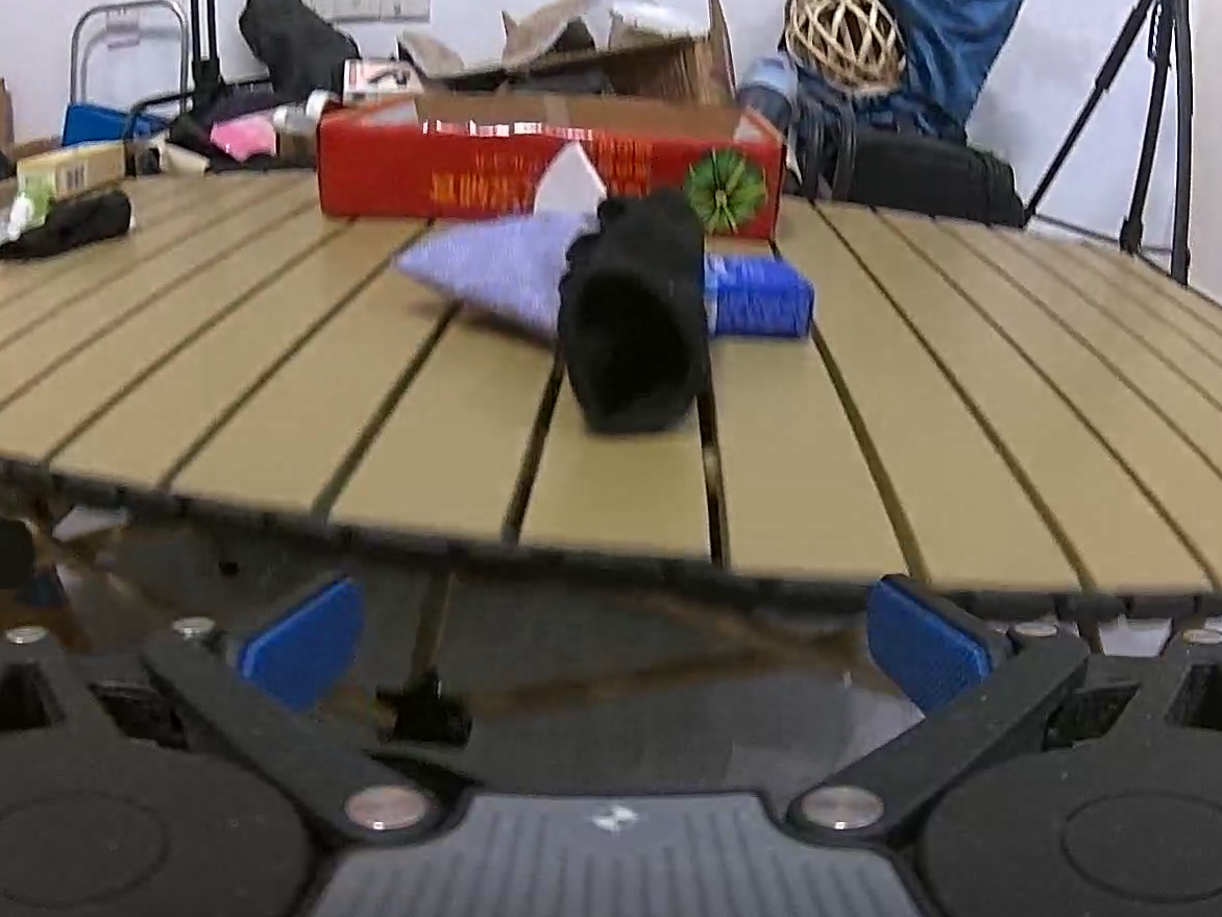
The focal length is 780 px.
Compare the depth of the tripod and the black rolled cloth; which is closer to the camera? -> black rolled cloth
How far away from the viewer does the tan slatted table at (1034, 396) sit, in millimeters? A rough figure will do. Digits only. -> 326
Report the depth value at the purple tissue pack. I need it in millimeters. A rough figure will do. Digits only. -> 338
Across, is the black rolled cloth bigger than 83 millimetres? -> No.
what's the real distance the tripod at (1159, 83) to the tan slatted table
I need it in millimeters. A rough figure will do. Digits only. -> 931
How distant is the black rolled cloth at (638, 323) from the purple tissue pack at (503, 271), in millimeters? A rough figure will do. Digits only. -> 100
